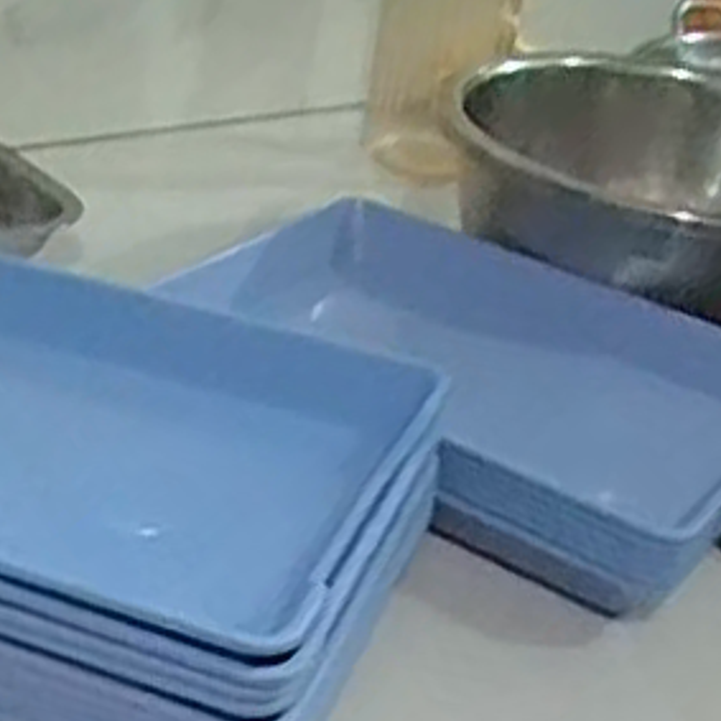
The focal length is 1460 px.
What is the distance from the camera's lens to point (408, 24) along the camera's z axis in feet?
2.962

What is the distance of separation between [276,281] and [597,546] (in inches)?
9.81

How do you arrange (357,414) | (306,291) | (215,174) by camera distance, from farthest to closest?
(215,174) > (306,291) > (357,414)

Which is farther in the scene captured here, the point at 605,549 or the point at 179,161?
the point at 179,161

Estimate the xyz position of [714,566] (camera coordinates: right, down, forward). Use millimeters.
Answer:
(142, 83, 594)

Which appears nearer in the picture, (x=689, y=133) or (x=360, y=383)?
(x=360, y=383)

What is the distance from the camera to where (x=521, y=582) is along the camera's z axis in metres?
0.586

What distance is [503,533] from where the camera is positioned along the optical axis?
0.568 metres

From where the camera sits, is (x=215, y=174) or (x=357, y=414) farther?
(x=215, y=174)

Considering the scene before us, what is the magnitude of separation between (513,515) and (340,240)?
0.678 ft

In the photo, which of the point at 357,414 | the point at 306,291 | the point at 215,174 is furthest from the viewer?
the point at 215,174

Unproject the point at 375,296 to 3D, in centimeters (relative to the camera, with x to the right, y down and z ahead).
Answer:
(0.7, -3.1, 71.9)

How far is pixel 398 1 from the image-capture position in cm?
90.4

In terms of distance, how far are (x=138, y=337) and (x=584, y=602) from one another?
20.2cm

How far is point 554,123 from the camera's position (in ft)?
2.632

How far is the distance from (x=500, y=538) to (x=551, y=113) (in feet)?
0.989

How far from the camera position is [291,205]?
2.711ft

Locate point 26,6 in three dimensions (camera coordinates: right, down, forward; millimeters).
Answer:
(-204, -216, 885)

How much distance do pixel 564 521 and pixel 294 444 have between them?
106 millimetres

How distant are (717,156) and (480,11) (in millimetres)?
194

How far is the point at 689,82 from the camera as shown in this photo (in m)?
0.736

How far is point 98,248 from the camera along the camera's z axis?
31.79 inches

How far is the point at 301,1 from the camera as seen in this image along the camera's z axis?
3.279 feet
